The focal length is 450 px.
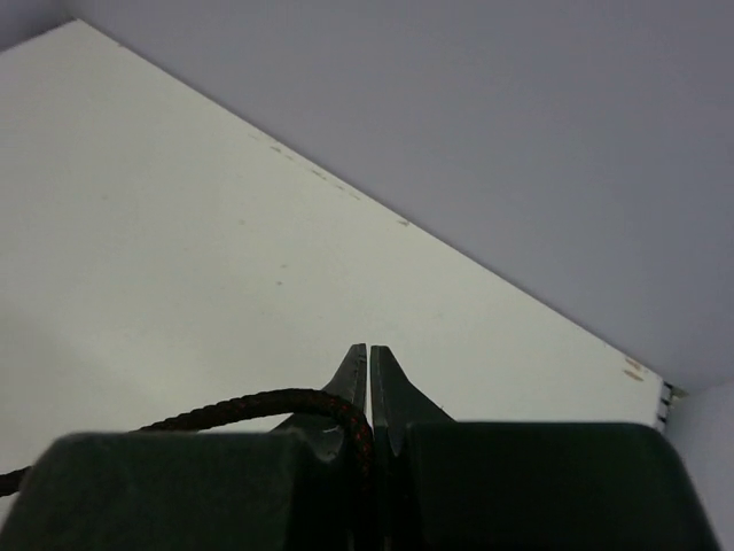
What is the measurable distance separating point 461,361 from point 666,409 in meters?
0.32

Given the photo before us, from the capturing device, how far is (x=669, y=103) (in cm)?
40.8

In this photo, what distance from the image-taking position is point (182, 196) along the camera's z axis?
62.4cm

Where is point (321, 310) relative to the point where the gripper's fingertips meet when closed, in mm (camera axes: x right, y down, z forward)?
(-64, 18, 438)

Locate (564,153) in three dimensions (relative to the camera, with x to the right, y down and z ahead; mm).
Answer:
(212, -138, 494)

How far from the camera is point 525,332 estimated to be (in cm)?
64.3

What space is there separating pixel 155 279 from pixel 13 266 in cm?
15.6

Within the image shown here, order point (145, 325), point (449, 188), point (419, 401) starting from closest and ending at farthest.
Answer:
point (419, 401)
point (145, 325)
point (449, 188)

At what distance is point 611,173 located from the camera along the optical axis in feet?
1.58

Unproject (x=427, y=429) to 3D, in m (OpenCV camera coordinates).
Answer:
(0.004, 0.012, 0.035)

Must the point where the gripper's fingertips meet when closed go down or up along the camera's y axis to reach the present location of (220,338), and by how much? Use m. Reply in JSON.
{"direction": "down", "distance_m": 0.048}

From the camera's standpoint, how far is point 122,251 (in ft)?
1.84

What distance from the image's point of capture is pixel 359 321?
1.937 feet

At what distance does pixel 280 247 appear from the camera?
2.033 ft

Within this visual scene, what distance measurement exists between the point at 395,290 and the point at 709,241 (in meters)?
0.37

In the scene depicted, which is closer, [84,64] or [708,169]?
[708,169]

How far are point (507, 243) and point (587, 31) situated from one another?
0.947 feet

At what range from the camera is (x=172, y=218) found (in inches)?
23.72

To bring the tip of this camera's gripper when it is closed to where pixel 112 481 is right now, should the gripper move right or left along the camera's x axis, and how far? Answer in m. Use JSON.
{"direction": "left", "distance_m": 0.017}

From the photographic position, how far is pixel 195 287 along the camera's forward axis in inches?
22.12

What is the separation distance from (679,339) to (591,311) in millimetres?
112

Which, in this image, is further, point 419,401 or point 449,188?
point 449,188

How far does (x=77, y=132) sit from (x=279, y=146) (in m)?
0.28

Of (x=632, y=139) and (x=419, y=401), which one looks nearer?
(x=419, y=401)

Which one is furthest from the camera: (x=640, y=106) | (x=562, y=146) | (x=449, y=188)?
(x=449, y=188)

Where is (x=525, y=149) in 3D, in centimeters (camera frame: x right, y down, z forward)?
(17.5, -14.7, 51.4)

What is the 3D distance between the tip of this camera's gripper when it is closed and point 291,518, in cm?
11.4
